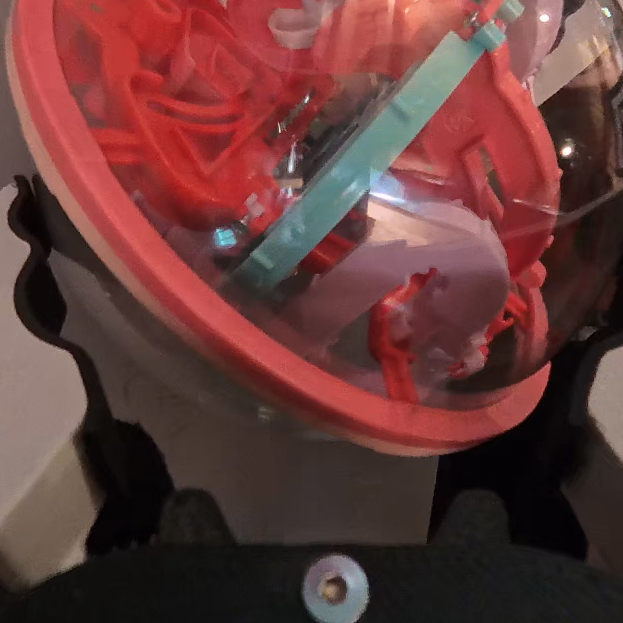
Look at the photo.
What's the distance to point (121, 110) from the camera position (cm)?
Approximately 9.2 cm.
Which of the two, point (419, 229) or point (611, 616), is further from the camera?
Point (419, 229).
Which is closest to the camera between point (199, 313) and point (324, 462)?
Point (199, 313).
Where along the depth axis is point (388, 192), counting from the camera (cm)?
Approximately 9.4 cm.
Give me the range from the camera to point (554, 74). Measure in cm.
Approximately 9.8 cm.
